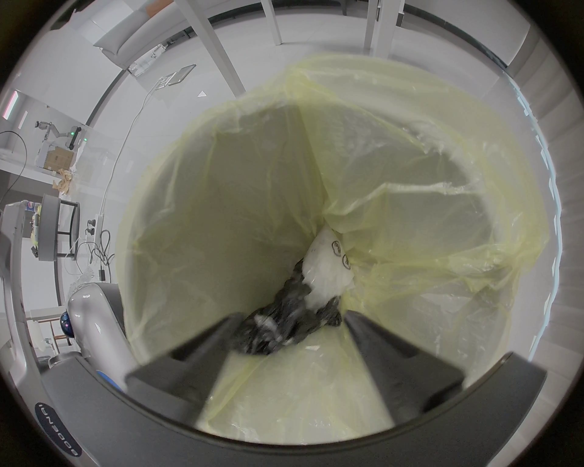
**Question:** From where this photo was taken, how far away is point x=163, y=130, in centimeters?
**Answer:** 41 cm.

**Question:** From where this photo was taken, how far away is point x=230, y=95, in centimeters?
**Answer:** 37 cm.

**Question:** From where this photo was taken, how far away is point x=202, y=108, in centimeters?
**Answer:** 38 cm.

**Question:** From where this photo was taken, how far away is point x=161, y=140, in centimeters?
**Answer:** 41 cm.

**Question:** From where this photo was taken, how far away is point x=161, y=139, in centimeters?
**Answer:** 41 cm.

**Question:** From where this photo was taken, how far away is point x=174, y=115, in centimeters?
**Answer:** 41 cm.

